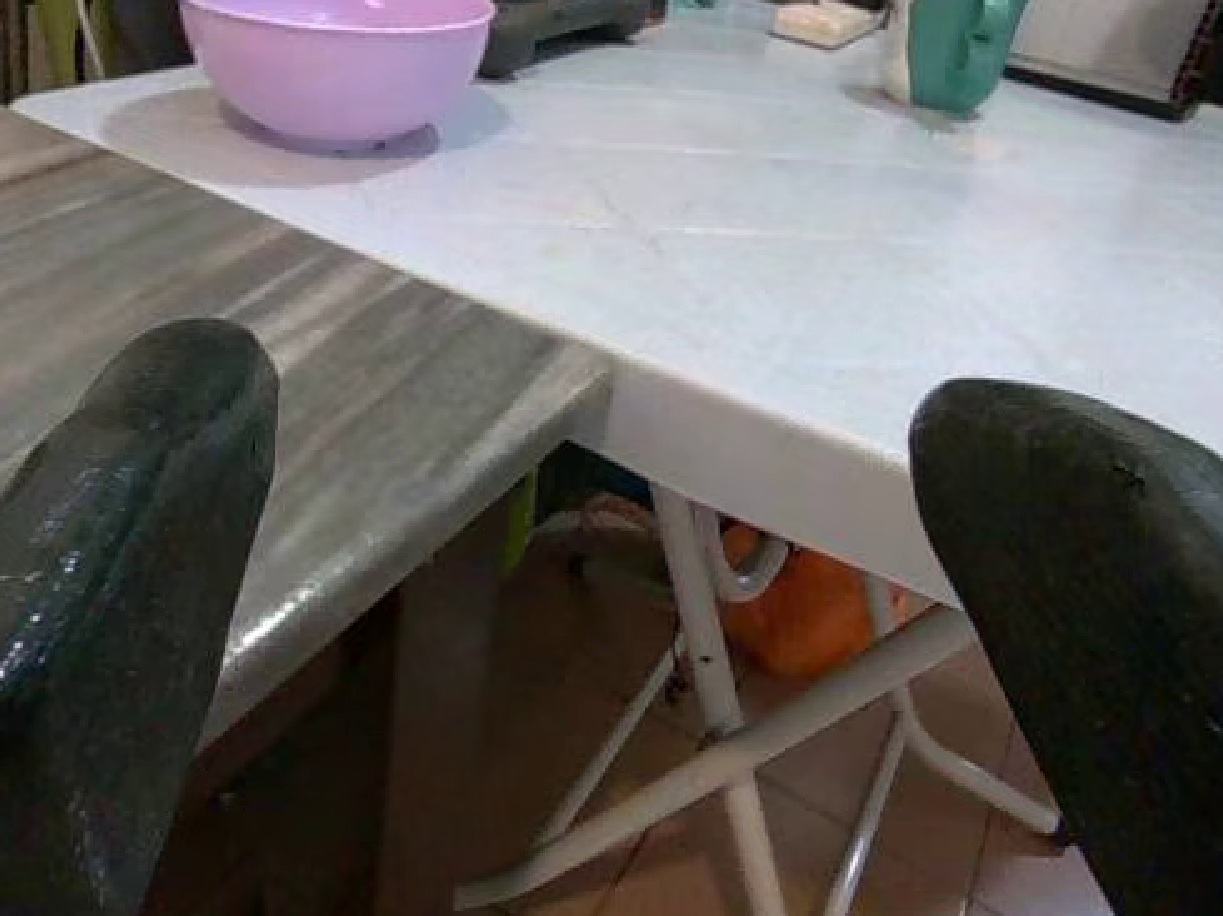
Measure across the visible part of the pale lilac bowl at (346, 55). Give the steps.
Real size ≈ 12.6 cm
Endpoints: (187, 35), (473, 71)
Size in the image = √((473 − 187)² + (71 − 35)²) = 288 px
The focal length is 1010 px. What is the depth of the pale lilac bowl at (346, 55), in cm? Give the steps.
Distance = focal length × real size ÷ size in the image = 1010 × 12.6 ÷ 288 = 44.2 cm
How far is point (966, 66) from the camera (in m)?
0.649
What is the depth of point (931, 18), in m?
0.658
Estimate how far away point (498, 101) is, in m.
0.576
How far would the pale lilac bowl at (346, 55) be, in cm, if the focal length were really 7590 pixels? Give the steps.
Distance = focal length × real size ÷ size in the image = 7590 × 12.6 ÷ 288 = 332.1 cm
